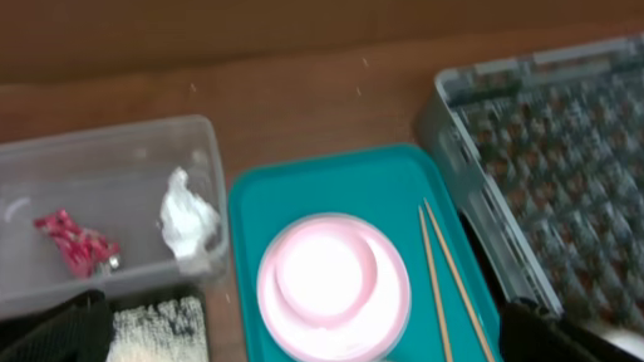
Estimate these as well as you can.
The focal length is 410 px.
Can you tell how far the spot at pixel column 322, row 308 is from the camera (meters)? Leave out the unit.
0.499
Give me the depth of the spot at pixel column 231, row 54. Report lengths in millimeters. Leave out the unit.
673
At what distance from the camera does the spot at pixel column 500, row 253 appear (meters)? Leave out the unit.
0.509
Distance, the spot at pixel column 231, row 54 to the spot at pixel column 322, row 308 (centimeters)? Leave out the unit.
43.3
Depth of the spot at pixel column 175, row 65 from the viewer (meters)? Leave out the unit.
0.669
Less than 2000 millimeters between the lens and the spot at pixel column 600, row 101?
yes
